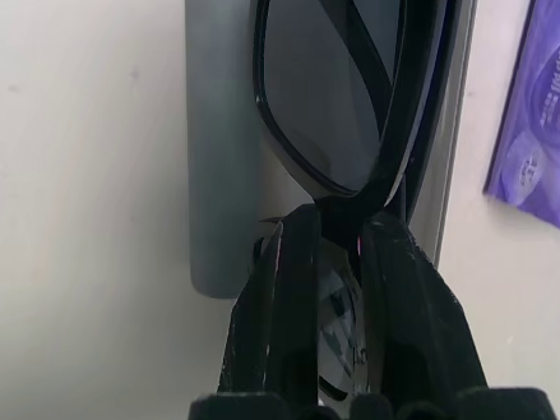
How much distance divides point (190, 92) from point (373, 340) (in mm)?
120

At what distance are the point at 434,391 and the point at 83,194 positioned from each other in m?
0.147

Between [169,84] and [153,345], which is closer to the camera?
[169,84]

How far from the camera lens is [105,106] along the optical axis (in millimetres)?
173

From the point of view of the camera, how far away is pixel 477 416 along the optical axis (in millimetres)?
62

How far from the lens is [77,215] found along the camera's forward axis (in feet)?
0.604

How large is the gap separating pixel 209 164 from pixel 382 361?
108 mm

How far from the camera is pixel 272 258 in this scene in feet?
0.335

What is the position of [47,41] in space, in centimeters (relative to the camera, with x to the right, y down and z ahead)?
(-7.5, -5.4, 15.9)

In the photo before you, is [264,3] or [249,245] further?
[249,245]

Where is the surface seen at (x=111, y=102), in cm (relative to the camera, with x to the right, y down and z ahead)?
(-5.9, -3.7, 17.4)

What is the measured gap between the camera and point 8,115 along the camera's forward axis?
164 mm

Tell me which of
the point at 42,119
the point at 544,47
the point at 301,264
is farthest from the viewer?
the point at 544,47

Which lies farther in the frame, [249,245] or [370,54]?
[249,245]

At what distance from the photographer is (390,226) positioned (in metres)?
0.107

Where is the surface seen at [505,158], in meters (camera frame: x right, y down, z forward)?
(0.106, -0.024, 0.233)

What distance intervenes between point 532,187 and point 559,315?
0.437 feet

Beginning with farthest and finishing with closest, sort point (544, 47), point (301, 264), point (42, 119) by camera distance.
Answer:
point (544, 47), point (42, 119), point (301, 264)

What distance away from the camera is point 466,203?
25.1 centimetres

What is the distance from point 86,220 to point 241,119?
2.78 inches

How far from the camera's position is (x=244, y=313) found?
9.1 cm

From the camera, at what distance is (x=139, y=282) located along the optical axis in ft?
0.666
